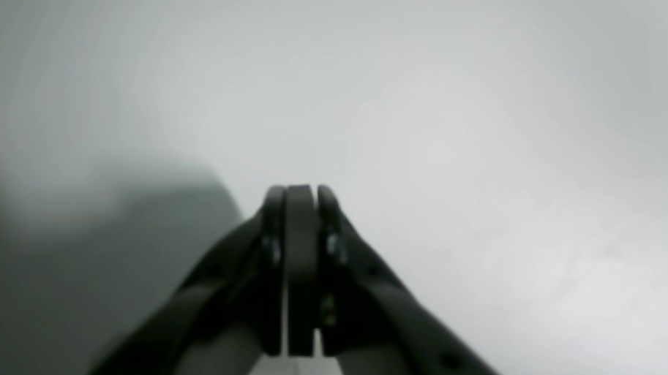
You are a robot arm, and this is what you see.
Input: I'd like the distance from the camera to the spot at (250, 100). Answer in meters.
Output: 0.163 m.
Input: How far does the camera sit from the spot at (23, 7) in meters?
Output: 0.164 m.
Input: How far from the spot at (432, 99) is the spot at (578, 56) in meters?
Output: 0.059 m.
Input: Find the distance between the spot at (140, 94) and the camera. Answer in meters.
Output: 0.162 m.
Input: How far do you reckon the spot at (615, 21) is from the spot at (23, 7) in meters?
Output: 0.244 m.
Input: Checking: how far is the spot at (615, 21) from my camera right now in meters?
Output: 0.170 m.
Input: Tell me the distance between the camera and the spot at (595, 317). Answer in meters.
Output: 0.153 m.
